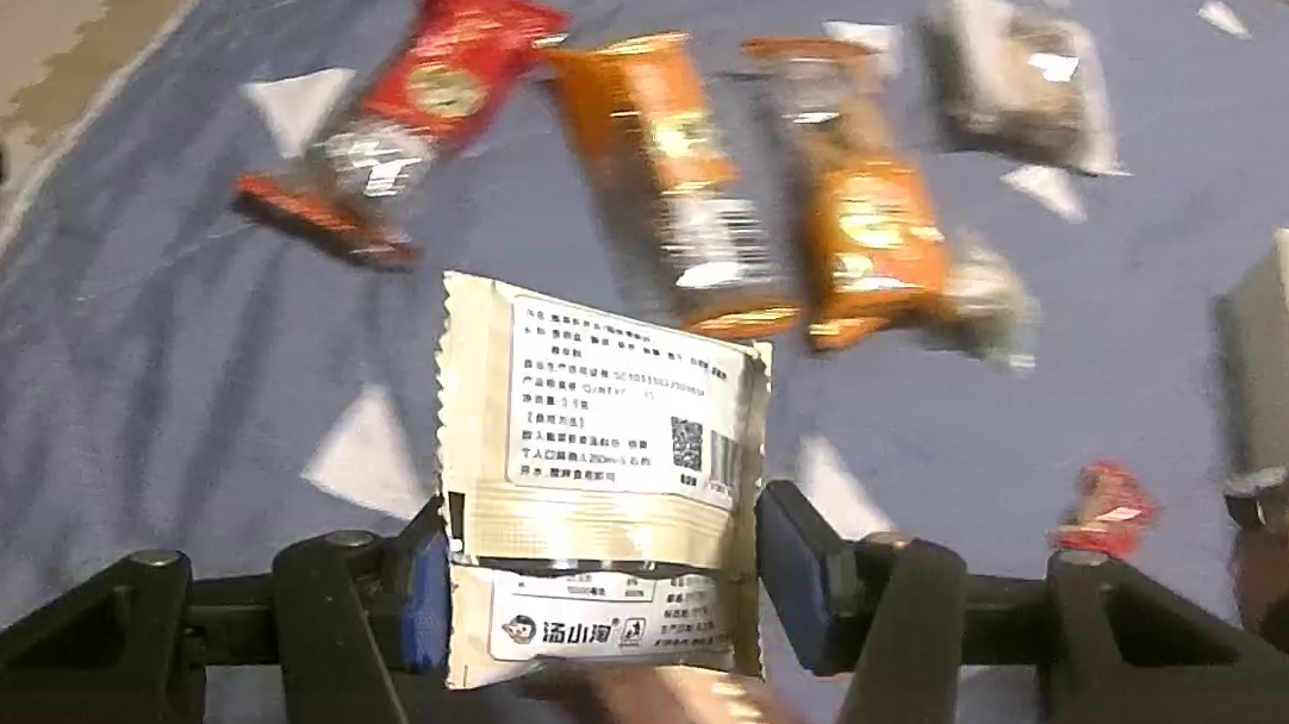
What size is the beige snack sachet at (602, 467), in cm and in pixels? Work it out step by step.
Physical size ≈ 5.4 cm
Edges: (602, 312), (602, 660)
Size in the image = 660 − 312 = 348 px
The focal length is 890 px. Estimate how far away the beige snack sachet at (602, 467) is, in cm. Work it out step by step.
Depth = focal length × physical size / size in the image = 890 × 5.4 / 348 = 13.8 cm
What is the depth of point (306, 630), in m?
0.080
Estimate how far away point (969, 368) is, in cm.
32.0
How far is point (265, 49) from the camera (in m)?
0.326
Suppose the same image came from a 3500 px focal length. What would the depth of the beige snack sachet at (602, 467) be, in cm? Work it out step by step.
Depth = focal length × physical size / size in the image = 3500 × 5.4 / 348 = 54.3 cm
